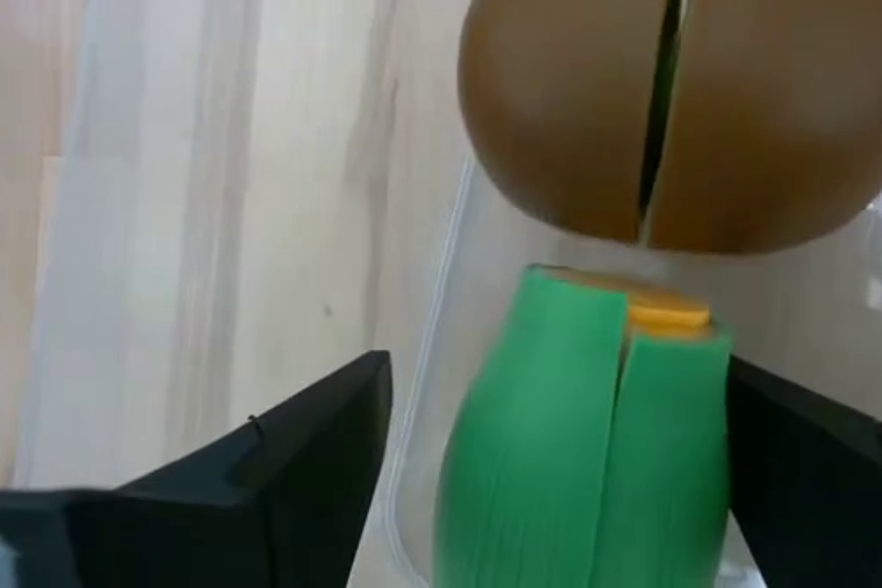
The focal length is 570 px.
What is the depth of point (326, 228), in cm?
15.2
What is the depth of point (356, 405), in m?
0.08
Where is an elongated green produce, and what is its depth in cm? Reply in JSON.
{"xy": [583, 485], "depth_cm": 7.8}
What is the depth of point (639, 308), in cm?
8.2
